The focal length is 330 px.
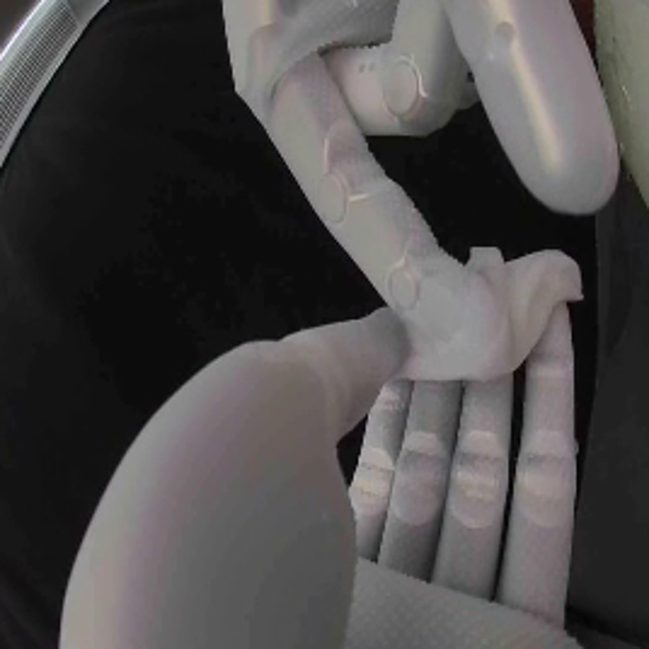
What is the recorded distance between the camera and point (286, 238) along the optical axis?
646 millimetres

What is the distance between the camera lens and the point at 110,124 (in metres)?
0.79

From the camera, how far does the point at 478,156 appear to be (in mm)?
686

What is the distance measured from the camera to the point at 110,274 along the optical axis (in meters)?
0.65

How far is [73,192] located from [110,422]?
545 millimetres

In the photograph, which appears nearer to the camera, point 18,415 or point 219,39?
point 18,415

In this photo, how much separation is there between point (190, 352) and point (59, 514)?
42.8 centimetres

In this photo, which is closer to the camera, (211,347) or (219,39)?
(211,347)

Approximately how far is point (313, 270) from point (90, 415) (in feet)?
1.70

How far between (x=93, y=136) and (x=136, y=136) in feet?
0.58

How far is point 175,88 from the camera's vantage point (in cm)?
79.7

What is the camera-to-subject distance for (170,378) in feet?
1.91

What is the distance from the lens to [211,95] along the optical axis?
77.4cm

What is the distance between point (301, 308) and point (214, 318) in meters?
0.17

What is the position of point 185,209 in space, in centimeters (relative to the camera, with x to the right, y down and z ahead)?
(-30.1, -21.1, 68.2)

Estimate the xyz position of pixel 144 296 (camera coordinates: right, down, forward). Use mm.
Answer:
(-375, -58, 633)

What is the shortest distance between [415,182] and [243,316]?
411mm

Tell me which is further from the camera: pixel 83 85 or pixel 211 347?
pixel 83 85

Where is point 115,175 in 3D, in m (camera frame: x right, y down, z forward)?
(-0.526, -0.329, 0.731)

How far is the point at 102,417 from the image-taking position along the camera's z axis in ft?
1.87

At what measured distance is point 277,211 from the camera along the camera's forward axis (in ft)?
2.18
